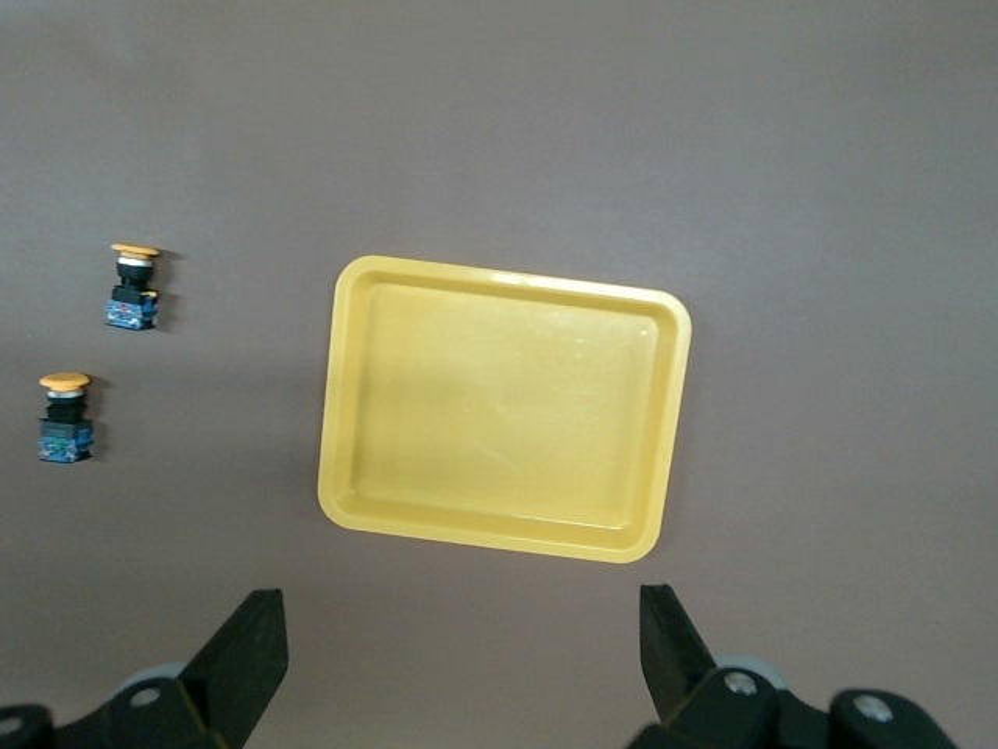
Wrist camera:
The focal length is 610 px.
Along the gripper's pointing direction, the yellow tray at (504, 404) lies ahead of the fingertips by 433 mm.
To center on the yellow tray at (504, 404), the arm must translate right.
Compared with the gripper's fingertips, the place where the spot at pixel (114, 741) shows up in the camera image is lower.
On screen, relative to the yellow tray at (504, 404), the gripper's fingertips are lower.
